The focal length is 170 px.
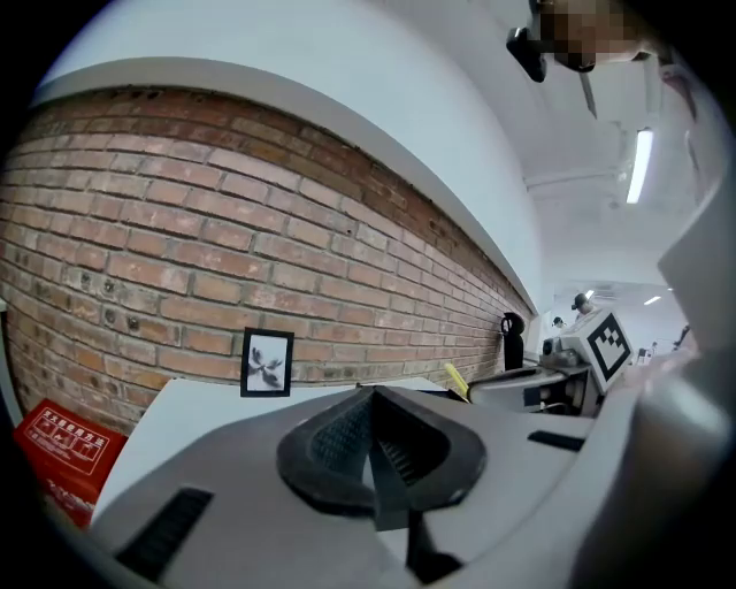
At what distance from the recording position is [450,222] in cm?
73.1

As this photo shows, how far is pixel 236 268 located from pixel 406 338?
55.7 centimetres

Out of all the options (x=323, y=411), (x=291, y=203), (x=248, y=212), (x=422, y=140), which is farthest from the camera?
(x=422, y=140)

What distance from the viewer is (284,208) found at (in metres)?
0.367

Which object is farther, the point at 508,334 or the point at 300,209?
the point at 508,334

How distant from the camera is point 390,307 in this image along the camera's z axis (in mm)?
560

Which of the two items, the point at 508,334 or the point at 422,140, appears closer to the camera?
the point at 422,140

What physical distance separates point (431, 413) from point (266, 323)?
1.302 ft

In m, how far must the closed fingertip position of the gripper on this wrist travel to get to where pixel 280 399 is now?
0.358

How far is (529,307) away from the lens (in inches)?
76.28

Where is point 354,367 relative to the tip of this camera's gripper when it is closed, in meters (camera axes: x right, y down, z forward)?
(-0.052, 0.162, 0.390)

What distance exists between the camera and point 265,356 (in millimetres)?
340

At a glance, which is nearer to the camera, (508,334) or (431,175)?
(431,175)

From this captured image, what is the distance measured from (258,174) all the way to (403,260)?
0.490 meters

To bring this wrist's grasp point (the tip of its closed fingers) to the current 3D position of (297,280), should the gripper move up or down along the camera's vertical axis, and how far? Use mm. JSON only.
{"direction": "up", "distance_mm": 92}

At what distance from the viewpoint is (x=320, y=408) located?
0.254ft

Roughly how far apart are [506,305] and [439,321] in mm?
1075

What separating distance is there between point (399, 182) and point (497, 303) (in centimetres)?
113.8

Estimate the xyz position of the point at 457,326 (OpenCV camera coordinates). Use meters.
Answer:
(0.439, 0.150, 0.807)

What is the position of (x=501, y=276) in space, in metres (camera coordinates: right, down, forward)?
(1.048, -0.155, 1.173)

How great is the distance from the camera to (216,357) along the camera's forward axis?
0.301 metres

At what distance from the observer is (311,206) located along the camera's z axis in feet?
1.318

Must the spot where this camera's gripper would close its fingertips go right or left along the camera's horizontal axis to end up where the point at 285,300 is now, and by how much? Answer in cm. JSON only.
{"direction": "left", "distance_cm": 20.6}

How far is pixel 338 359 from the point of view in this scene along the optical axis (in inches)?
18.46

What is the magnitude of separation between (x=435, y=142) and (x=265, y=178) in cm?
54.0

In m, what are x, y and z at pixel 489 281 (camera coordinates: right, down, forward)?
(0.801, -0.100, 1.023)

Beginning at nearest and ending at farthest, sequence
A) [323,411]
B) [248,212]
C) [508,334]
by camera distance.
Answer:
1. [323,411]
2. [248,212]
3. [508,334]
